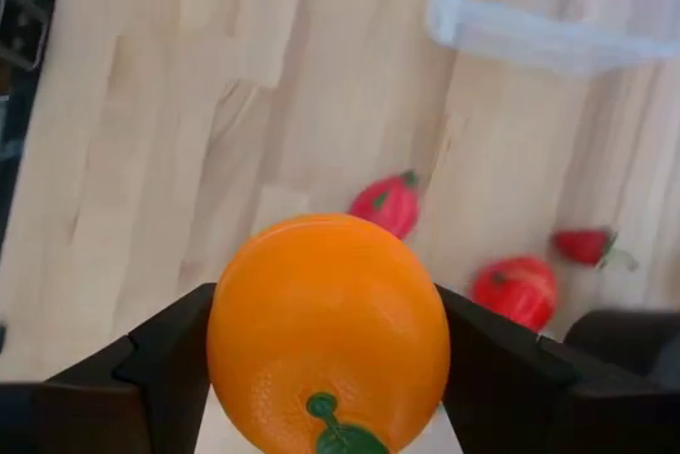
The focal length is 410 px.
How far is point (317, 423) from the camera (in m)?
0.073
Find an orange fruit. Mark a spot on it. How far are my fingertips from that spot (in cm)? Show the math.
Where the fingertips would meet: pixel (329, 300), depth ≈ 10.9 cm
Orange fruit: pixel (329, 344), depth ≈ 7.3 cm
Ahead = object depth - fingertip depth = 7.3 - 10.9 = -3.6 cm
Right of the fingertips ≈ -0.3 cm
Down from the fingertips ≈ 0.2 cm
Straight-line distance = sqrt(ahead^2 + right^2 + down^2) = sqrt((-3.6)^2 + (-0.3)^2 + 0.2^2) = 3.6 cm
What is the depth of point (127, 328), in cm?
34.0
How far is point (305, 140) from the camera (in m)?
0.338
